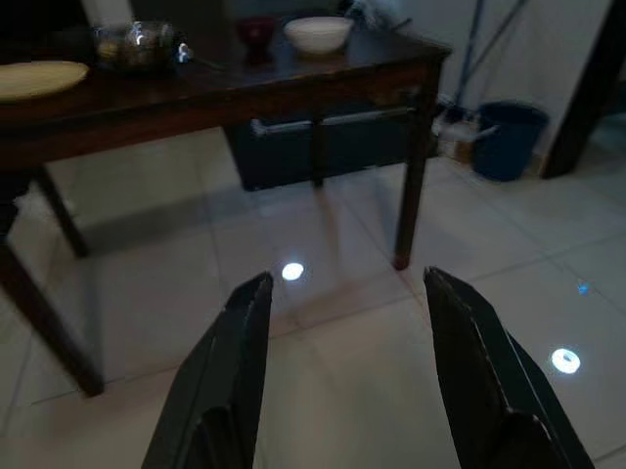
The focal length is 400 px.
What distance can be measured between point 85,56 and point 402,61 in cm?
66.2

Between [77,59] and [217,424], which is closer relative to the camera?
[217,424]

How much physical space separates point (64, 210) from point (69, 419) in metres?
0.637

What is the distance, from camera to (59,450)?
2.879 ft

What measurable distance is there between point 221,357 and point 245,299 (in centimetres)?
2.0

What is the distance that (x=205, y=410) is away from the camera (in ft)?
0.212

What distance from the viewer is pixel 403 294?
46.60 inches

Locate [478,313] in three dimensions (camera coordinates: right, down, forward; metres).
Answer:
(0.032, 0.017, 0.080)

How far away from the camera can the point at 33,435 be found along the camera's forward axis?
35.45 inches

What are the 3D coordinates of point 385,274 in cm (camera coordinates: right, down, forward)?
(21.3, 13.7, 125.2)

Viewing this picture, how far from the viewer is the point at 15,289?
742 mm

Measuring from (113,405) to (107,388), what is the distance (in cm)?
5.4

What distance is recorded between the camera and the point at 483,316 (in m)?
0.078

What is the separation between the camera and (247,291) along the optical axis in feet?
0.315

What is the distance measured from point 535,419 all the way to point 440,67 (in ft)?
3.062

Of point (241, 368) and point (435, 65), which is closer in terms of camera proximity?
point (241, 368)

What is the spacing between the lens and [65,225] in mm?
1271

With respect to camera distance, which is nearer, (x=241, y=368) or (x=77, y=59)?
(x=241, y=368)

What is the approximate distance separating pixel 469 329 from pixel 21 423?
3.869 feet

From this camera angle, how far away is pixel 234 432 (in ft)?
0.222

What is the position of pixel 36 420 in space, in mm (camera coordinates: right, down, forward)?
(-645, 441, 924)
